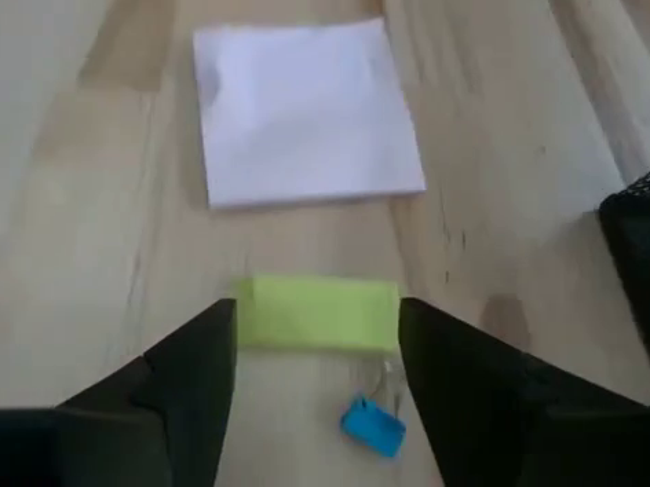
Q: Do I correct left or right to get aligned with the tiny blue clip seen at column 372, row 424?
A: right
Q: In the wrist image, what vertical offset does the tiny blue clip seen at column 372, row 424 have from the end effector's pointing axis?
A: down 1.2 inches
